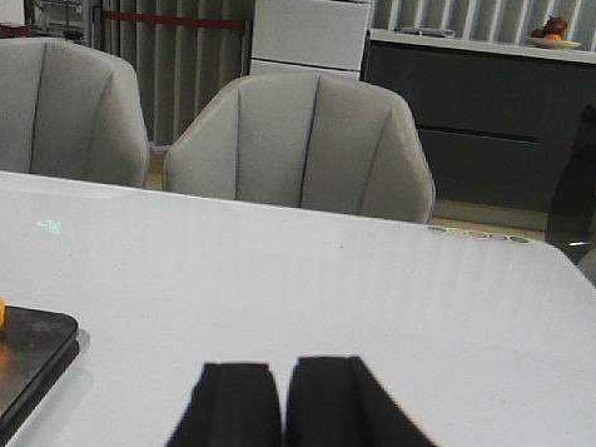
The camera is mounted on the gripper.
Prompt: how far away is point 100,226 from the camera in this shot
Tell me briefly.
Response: In camera coordinates, point 100,226 has a depth of 74.4 cm.

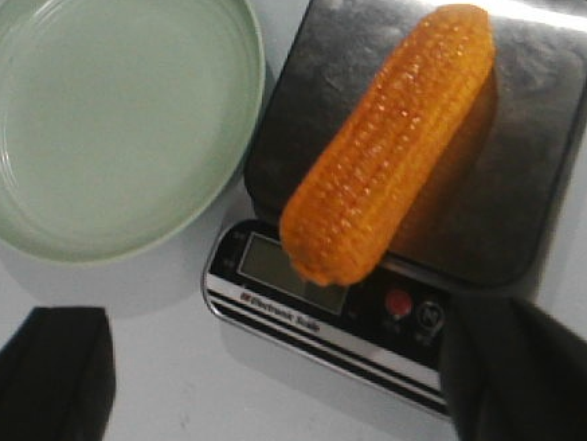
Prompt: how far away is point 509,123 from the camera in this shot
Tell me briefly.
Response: In camera coordinates, point 509,123 has a depth of 29.5 cm.

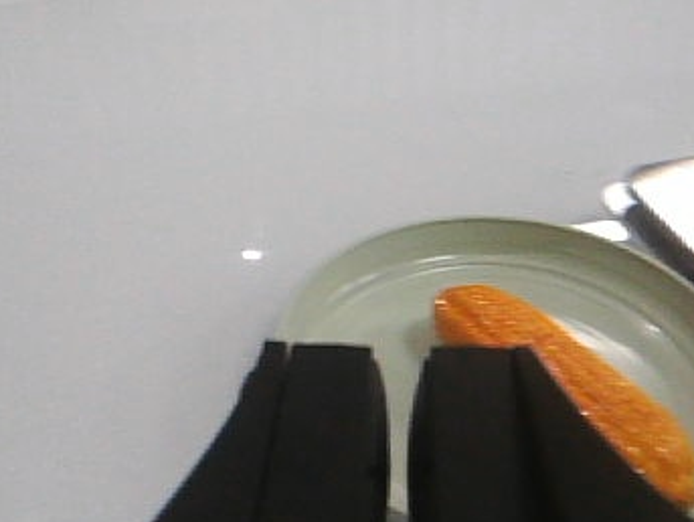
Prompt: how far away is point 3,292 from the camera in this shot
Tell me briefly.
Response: In camera coordinates, point 3,292 has a depth of 49.6 cm.

